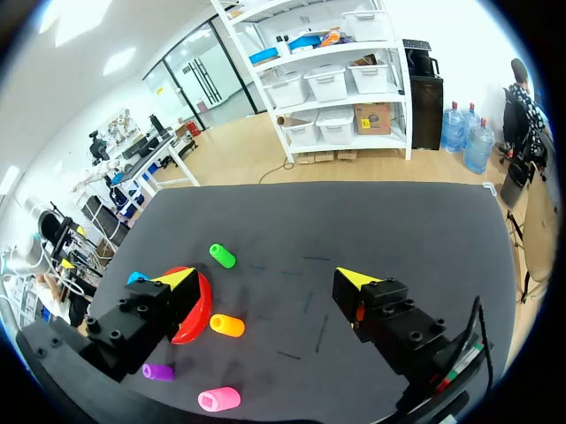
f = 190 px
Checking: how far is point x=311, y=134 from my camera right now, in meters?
1.475 meters.
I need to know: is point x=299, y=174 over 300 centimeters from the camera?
Nope.
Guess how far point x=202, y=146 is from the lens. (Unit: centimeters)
321.4 centimeters.
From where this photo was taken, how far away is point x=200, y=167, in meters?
2.570 meters.
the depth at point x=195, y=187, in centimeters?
61.7 centimeters.
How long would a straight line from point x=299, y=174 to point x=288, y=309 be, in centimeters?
144.8 centimeters.
